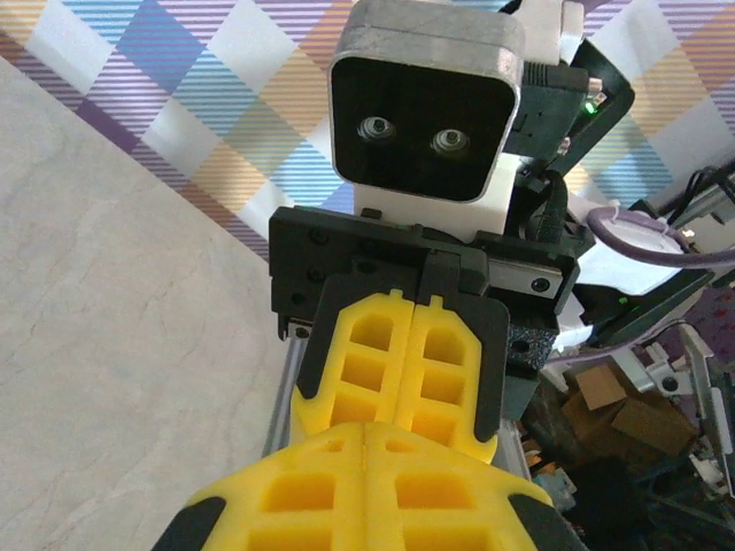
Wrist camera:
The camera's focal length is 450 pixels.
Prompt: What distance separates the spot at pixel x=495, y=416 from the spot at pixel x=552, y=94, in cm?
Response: Approximately 7.6 cm.

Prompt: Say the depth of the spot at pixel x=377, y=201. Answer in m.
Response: Somewhere near 0.159 m.

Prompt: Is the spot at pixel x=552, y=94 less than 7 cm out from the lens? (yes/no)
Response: No

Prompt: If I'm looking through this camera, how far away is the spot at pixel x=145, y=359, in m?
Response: I'd estimate 0.443 m.

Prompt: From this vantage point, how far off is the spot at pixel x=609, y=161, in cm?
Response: 67.4 cm.

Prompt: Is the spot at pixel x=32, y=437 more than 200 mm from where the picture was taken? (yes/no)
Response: Yes

